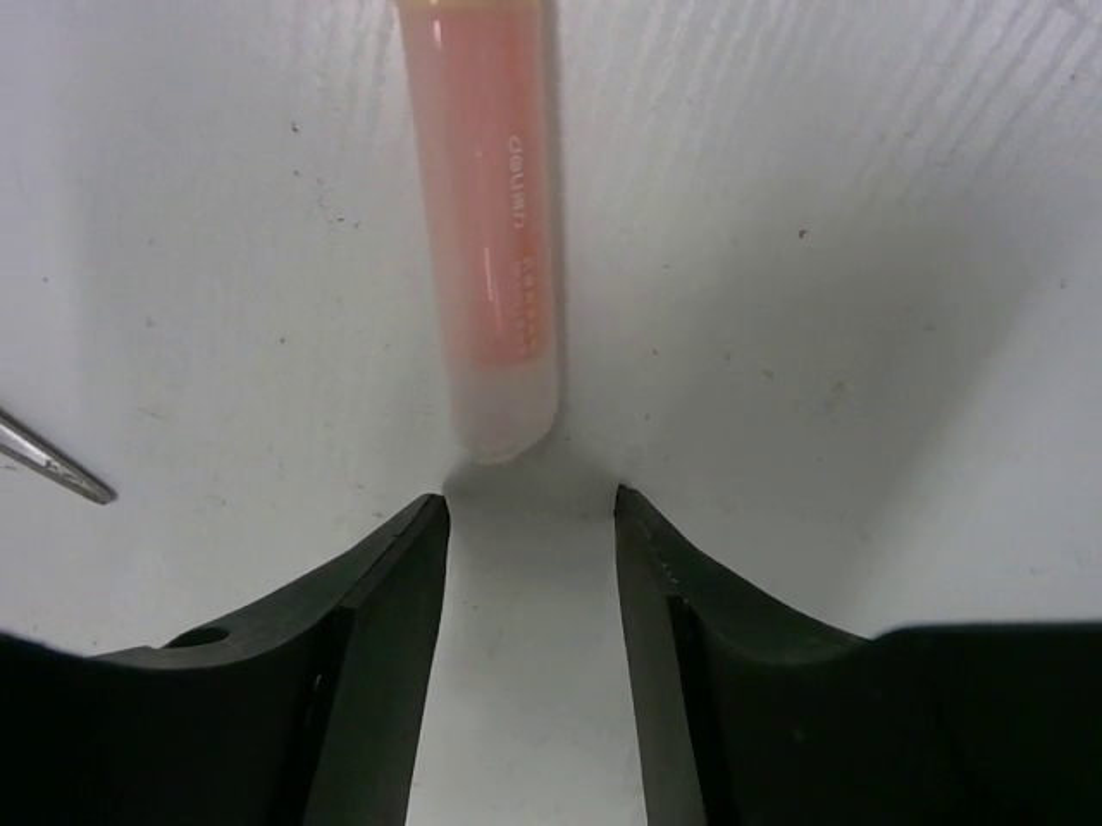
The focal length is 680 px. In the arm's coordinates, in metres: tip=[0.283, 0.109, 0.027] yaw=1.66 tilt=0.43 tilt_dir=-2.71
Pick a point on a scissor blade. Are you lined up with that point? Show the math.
Scissor blade: at (21, 446)
Where the gripper would land: (532, 499)
Error right in the image ≈ -0.122 m
Error up in the image ≈ 0.008 m
Image right, in the arm's axes = (cos(yaw), sin(yaw)) = (cos(1.66), sin(1.66)) = (-0.089, 0.996)
Image up, in the arm's axes = (-sin(yaw), cos(yaw)) = (-0.996, -0.089)
Move = error right · image right + error up · image up = -0.122 · (-0.089, 0.996) + 0.008 · (-0.996, -0.089) = (0.003, -0.122) m
Goal = tip + move = (0.283, 0.109) + (0.003, -0.122) = (0.286, -0.013) m
Length of the move = √(0.003² + (-0.122)²) = 0.122 m
Lined up (within 0.02 m)? 0.122 ≥ 0.02, so no
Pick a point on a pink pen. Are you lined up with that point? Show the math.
Pink pen: at (472, 50)
Where the gripper would land: (532, 499)
Error right in the image ≈ -0.003 m
Error up in the image ≈ 0.088 m
Image right, in the arm's axes = (cos(yaw), sin(yaw)) = (cos(1.66), sin(1.66)) = (-0.089, 0.996)
Image up, in the arm's axes = (-sin(yaw), cos(yaw)) = (-0.996, -0.089)
Move = error right · image right + error up · image up = -0.003 · (-0.089, 0.996) + 0.088 · (-0.996, -0.089) = (-0.087, -0.011) m
Goal = tip + move = (0.283, 0.109) + (-0.087, -0.011) = (0.196, 0.098) m
Length of the move = √((-0.087)² + (-0.011)²) = 0.088 m
Lined up (within 0.02 m)? 0.088 ≥ 0.02, so no
